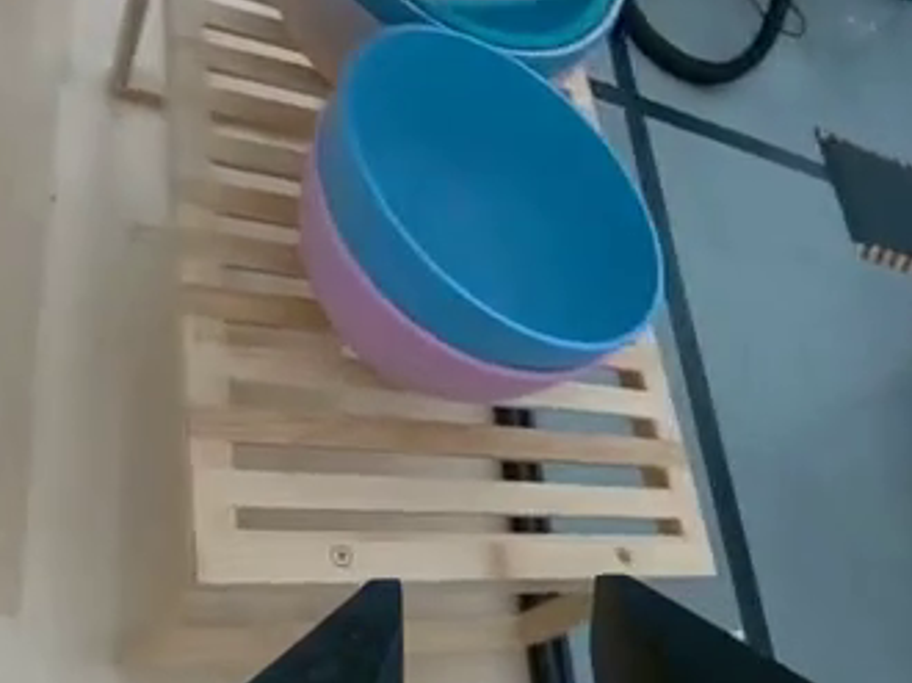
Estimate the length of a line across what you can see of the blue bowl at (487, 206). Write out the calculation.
Physical size ≈ 14.0 cm
Opposite edges: (345, 66), (622, 344)
Apparent size = √((622 − 345)² + (344 − 66)²) = 392 px
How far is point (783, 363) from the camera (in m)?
2.215
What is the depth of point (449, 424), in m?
0.392
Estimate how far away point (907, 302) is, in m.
2.581
